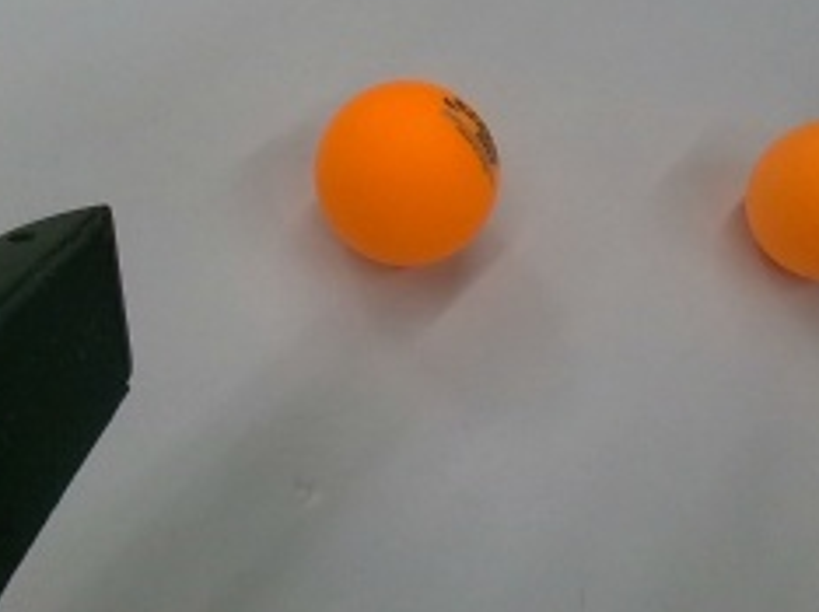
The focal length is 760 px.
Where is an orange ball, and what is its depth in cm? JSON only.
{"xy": [407, 148], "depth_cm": 15.2}
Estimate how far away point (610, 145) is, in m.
0.210
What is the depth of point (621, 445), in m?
0.164
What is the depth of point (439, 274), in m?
0.178
